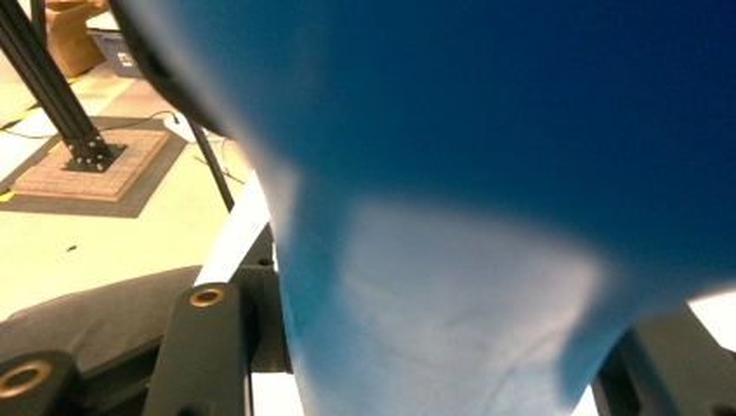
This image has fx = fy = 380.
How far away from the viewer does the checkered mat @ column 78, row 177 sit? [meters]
roughly 1.43 m
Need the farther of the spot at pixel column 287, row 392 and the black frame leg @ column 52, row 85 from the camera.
the black frame leg @ column 52, row 85
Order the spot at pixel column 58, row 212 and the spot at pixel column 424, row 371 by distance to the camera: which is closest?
the spot at pixel column 424, row 371
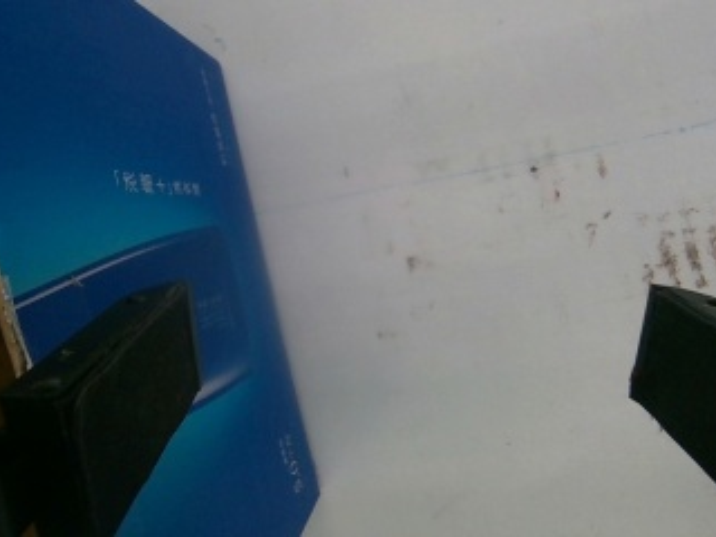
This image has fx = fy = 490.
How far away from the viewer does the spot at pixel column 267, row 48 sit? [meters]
roughly 0.25 m
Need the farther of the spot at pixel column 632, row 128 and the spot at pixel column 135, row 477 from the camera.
the spot at pixel column 632, row 128
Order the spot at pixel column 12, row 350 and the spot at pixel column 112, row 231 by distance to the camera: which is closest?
the spot at pixel column 12, row 350
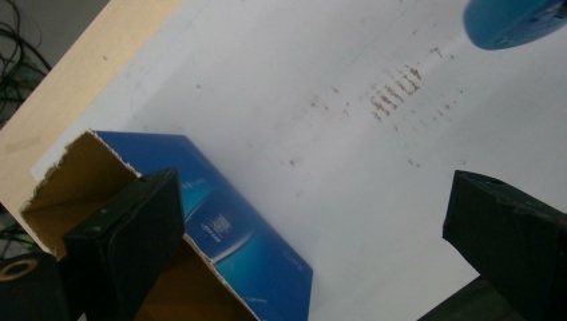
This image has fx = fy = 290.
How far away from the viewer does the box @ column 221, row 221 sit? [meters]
roughly 0.28 m
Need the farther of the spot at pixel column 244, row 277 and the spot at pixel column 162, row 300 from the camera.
the spot at pixel column 162, row 300
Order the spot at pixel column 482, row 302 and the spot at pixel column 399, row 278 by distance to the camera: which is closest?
the spot at pixel column 399, row 278
